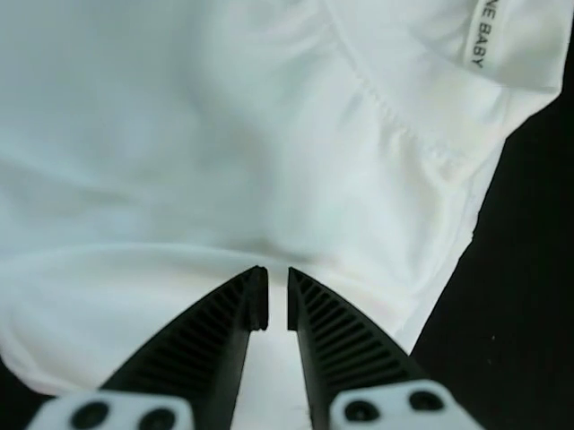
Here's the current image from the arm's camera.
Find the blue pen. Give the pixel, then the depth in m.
There isn't a blue pen in this view.
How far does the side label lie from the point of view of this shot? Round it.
0.15 m
